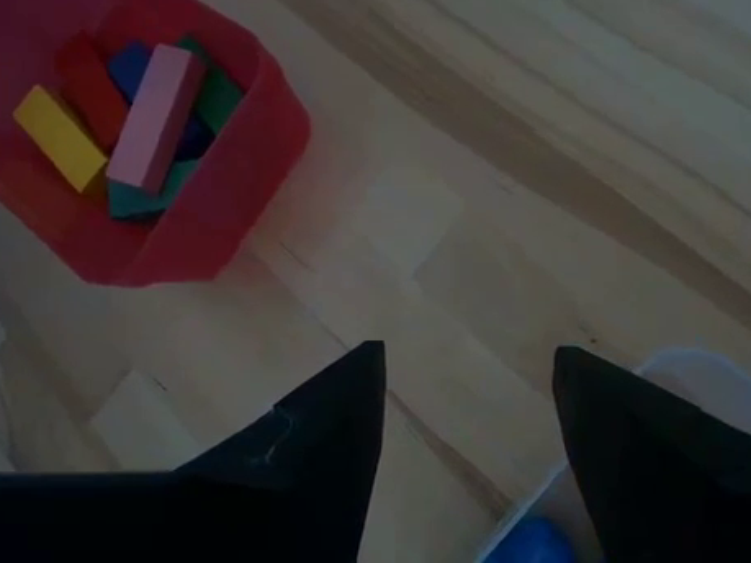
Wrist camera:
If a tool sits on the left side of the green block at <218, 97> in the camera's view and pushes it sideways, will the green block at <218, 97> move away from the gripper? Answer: No
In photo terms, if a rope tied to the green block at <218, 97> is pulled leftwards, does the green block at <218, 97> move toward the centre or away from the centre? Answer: Away from the centre
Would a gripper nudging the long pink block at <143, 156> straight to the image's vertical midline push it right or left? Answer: Right
